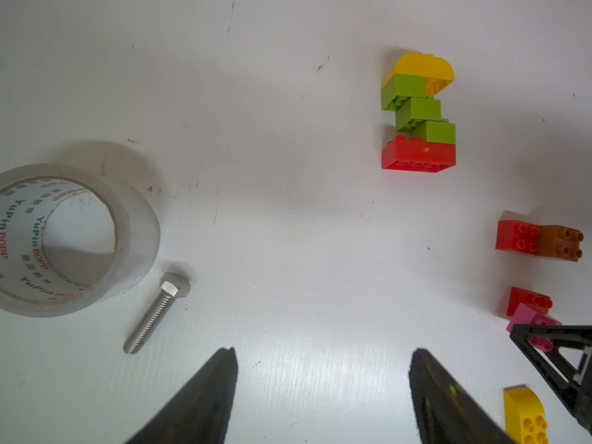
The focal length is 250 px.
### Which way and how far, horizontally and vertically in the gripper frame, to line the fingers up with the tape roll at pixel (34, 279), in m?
To center the tape roll at pixel (34, 279) on the tool axis, the gripper moves 0.210 m to the left and 0.028 m down.

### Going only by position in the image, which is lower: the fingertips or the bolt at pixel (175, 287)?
In the image, the fingertips appear lower than the bolt at pixel (175, 287).

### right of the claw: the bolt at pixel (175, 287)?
no

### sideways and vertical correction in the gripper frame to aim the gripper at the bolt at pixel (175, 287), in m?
The alignment correction needed for the bolt at pixel (175, 287) in the end effector's frame is 0.118 m to the left and 0.045 m down.

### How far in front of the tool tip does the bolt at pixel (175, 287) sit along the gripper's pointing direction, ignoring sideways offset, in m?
About 0.091 m, forward only.

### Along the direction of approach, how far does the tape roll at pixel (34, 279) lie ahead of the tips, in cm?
The tape roll at pixel (34, 279) is 8.0 cm ahead.

